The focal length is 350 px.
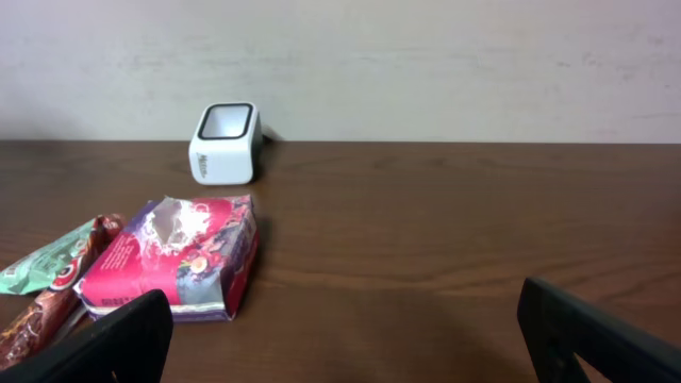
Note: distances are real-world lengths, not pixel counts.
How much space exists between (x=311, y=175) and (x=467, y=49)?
30.4cm

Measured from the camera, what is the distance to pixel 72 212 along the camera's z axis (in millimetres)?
454

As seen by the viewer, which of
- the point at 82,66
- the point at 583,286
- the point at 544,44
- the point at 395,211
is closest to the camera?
the point at 583,286

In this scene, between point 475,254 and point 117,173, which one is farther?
point 117,173

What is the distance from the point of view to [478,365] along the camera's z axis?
0.252 m

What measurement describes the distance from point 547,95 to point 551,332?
0.571 meters

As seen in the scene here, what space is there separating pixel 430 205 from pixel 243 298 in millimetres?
247

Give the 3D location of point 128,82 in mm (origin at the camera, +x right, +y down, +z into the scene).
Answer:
(-371, -191, 608)

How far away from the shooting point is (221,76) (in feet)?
1.914

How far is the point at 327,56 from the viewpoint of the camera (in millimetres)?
549

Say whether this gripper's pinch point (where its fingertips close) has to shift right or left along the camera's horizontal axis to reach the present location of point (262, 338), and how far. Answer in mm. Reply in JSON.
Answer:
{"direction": "left", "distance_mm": 61}

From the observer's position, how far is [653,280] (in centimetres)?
31.3

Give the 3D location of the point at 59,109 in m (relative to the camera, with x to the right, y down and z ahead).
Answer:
(-0.530, -0.154, 0.650)

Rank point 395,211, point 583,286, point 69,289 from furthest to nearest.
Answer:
point 395,211
point 583,286
point 69,289

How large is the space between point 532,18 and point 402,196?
0.323m

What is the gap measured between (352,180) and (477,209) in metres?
0.170

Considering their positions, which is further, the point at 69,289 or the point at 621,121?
the point at 621,121

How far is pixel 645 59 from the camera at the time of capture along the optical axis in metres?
0.502

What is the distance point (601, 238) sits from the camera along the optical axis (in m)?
0.366

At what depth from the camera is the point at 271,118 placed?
0.614 m

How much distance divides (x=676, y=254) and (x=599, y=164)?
0.671 ft

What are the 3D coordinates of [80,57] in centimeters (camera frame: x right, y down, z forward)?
(-44.7, -23.0, 59.4)

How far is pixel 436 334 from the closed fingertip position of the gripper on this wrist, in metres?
0.214

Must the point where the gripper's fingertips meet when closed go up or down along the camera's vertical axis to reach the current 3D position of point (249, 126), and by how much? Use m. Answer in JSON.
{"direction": "up", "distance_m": 0.127}

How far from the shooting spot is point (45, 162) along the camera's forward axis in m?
0.595

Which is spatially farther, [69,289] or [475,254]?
[475,254]

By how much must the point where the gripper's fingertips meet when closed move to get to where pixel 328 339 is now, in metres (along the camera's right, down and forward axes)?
(-0.007, 0.085, 0.182)
